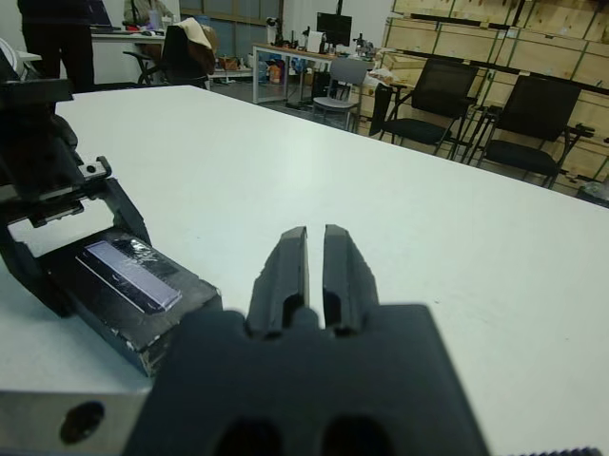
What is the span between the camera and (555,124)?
2.069 metres

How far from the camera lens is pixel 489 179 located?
1.601ft

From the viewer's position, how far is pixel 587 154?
87.50 inches

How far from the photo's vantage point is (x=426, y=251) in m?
0.294

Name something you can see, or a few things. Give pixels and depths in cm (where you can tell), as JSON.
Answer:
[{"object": "box", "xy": [133, 285], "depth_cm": 18.0}, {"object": "person", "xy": [56, 37]}]

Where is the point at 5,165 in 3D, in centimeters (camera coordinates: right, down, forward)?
(-17.6, -4.4, 15.4)

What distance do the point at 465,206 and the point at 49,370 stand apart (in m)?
0.445

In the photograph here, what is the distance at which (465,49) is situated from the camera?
2.522m

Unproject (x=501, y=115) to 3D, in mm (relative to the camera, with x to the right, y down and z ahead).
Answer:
(1485, -1017, 2218)

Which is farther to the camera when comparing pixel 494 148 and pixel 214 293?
pixel 494 148

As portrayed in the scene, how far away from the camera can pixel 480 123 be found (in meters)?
2.312

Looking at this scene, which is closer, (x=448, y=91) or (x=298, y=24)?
(x=448, y=91)

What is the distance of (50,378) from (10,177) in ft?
0.380

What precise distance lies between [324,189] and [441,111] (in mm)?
2518

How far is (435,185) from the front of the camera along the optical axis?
0.436 m

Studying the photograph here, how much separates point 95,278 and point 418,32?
3488mm

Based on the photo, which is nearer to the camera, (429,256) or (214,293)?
(214,293)

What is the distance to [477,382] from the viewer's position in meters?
0.182
